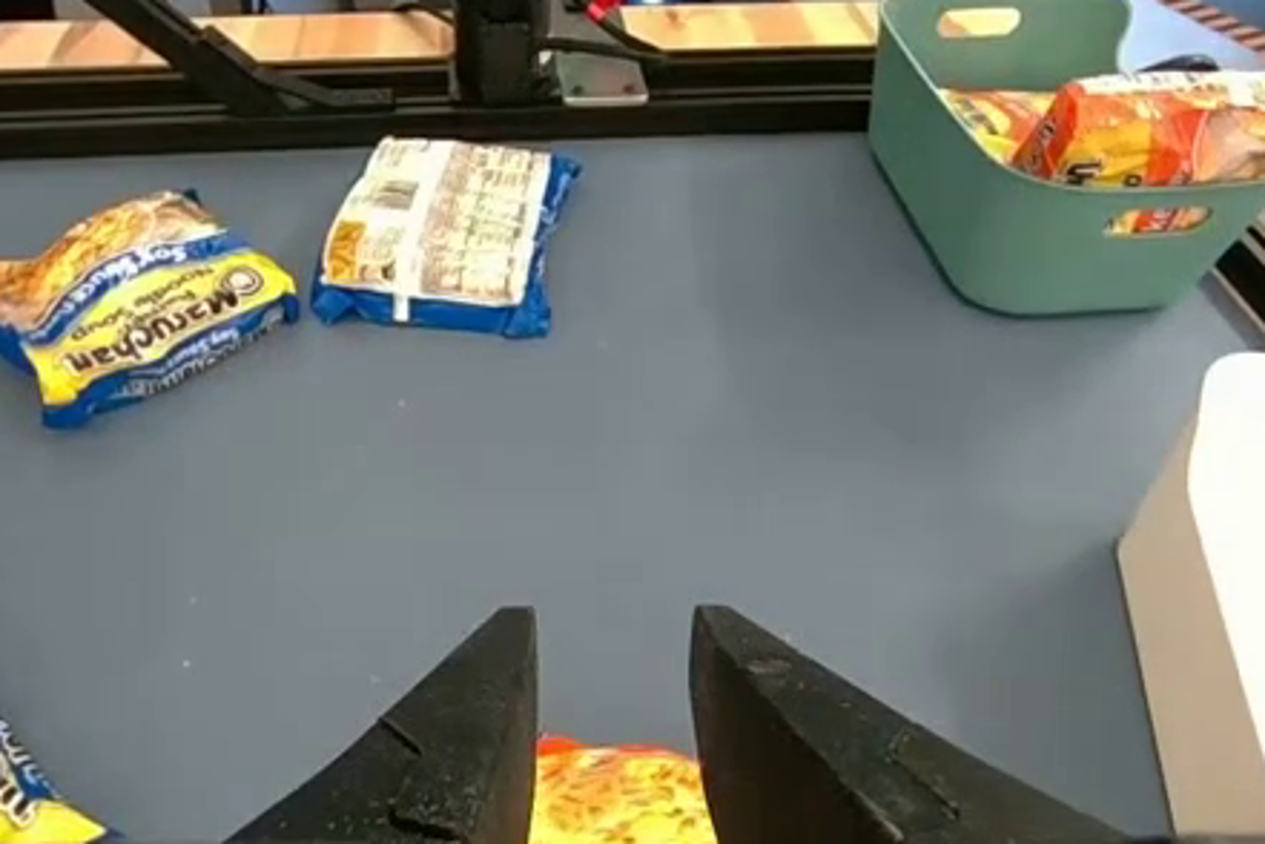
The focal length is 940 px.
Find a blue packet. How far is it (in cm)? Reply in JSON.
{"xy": [446, 219], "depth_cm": 44.9}
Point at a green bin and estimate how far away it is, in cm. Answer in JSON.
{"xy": [1025, 245], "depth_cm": 41.0}
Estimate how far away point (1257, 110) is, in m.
0.363
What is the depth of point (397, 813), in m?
0.062
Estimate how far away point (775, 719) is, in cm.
7.8
